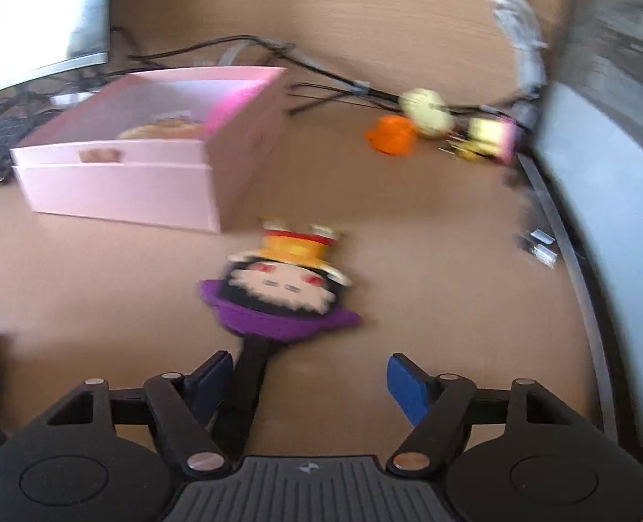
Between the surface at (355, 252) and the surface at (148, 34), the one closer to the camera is the surface at (355, 252).
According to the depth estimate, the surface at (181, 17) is 39.1 cm from the camera.
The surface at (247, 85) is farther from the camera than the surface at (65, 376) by 18.6 cm.
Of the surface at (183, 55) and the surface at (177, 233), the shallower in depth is the surface at (177, 233).
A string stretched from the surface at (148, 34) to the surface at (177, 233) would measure 41.9 cm.
